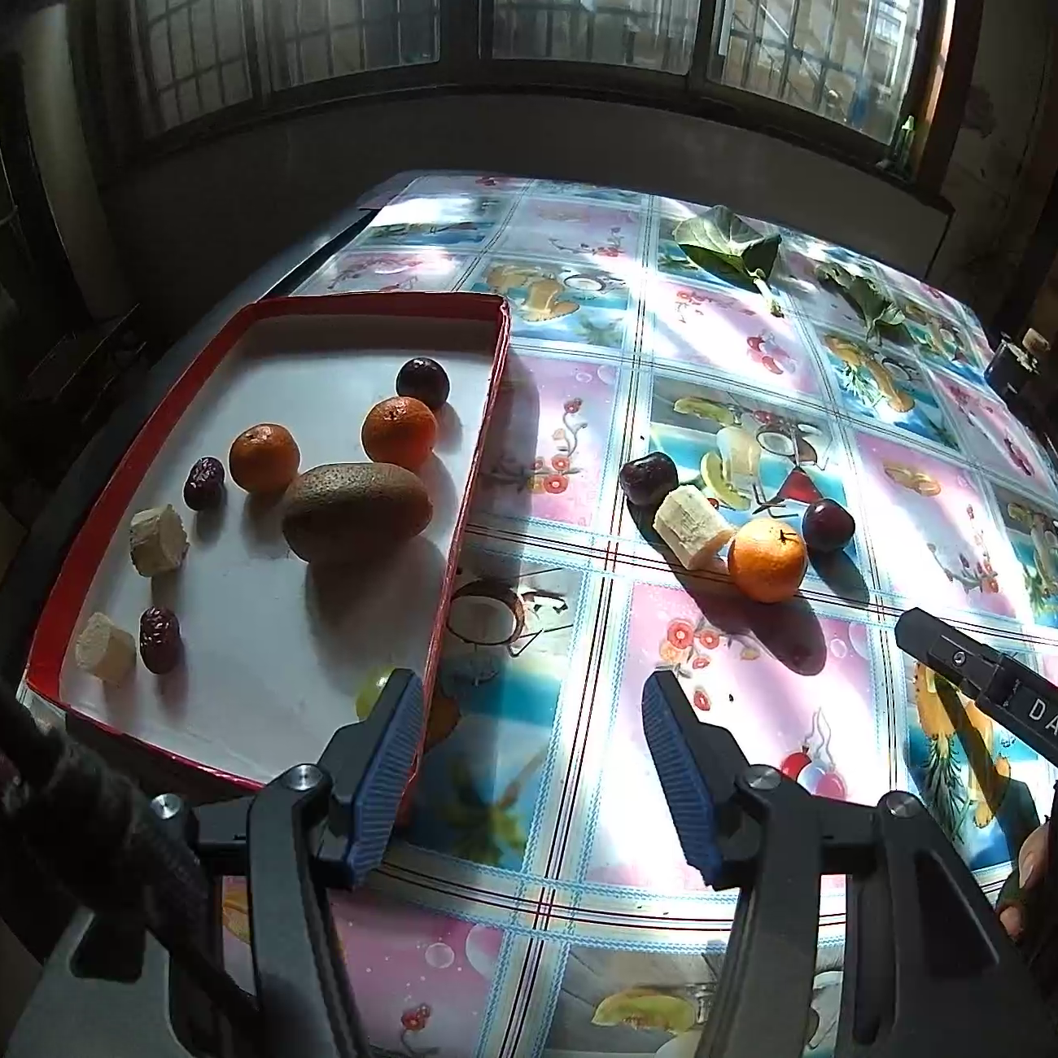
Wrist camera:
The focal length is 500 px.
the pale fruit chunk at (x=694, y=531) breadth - 1.3 inches
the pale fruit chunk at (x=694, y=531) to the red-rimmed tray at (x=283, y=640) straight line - 6.9 inches
